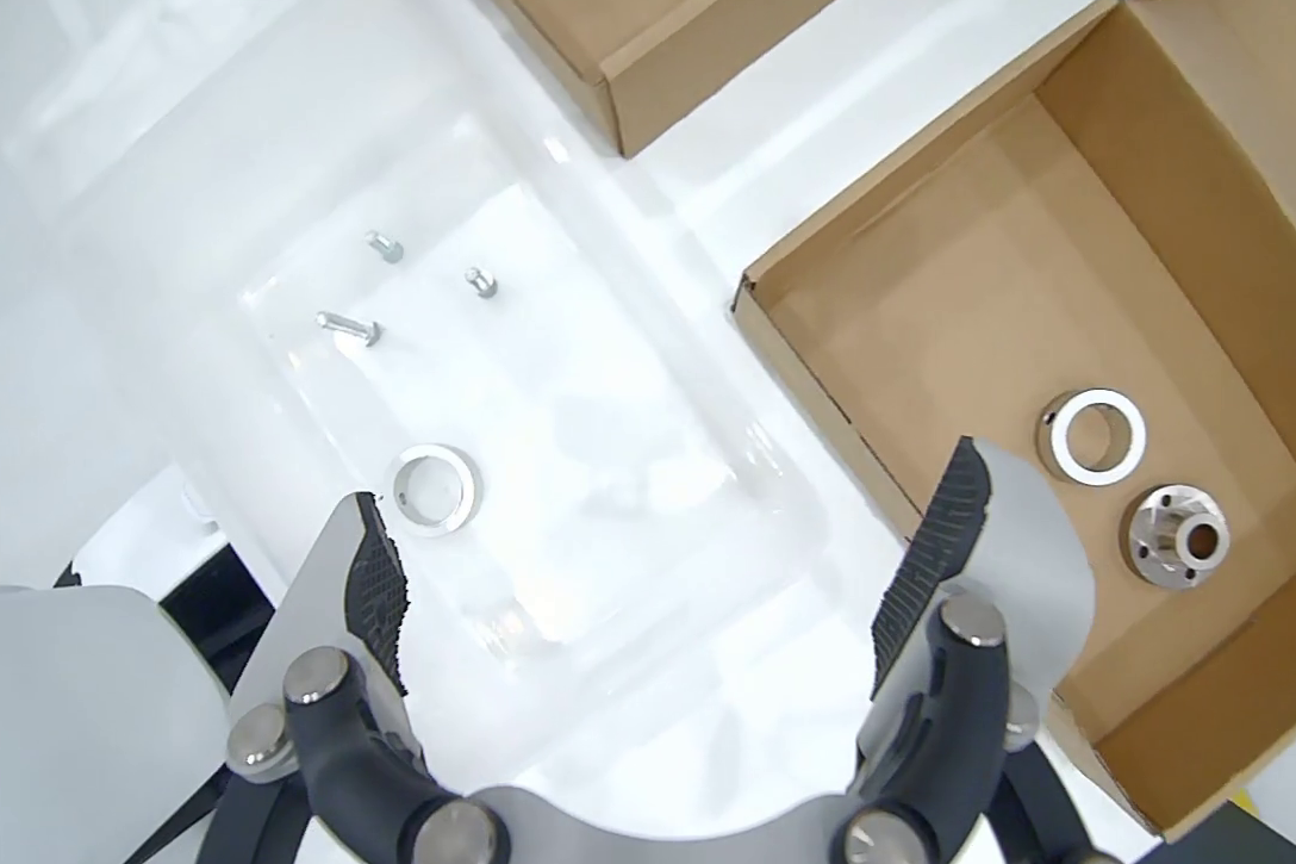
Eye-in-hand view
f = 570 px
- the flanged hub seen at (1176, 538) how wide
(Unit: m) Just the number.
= 0.051
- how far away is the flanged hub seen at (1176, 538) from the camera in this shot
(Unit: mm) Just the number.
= 277
